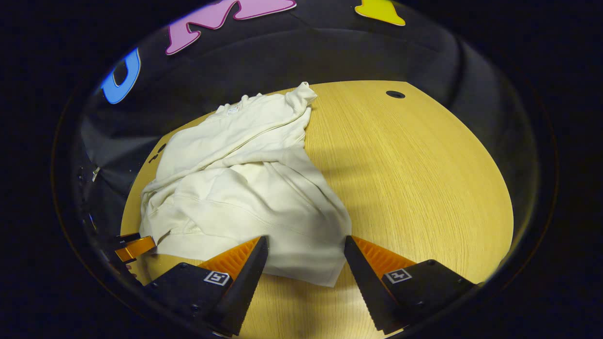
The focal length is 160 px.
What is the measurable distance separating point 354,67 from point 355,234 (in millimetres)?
518

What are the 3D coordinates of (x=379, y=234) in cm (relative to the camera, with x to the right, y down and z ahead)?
(8.9, 8.4, 14.7)

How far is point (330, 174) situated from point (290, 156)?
0.065m

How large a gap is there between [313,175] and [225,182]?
11.8 cm

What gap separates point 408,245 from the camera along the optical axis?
0.415 feet

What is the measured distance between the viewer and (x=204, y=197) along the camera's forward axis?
0.606ft

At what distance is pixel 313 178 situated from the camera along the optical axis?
0.630ft

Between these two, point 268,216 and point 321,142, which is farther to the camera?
point 321,142

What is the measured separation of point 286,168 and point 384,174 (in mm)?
138

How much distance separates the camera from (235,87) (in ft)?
1.337

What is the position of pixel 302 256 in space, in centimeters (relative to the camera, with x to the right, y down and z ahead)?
(0.1, 10.2, 13.8)

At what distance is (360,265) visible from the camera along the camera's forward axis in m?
0.090

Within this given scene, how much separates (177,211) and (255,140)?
19.6 centimetres

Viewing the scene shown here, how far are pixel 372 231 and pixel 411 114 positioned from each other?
0.308 m

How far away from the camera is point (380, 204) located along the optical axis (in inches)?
6.74

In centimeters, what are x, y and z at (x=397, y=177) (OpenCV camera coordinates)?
(13.5, 1.1, 18.9)

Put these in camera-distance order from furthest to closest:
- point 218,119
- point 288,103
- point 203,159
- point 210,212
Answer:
point 218,119 > point 288,103 > point 203,159 > point 210,212

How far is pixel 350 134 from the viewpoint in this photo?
26.5 centimetres

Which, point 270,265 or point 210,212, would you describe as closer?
point 270,265

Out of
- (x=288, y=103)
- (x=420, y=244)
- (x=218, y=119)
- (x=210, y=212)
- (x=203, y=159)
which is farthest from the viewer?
(x=218, y=119)

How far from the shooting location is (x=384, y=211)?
0.537ft

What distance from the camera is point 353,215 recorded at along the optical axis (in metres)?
0.171

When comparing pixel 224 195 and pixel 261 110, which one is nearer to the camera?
pixel 224 195
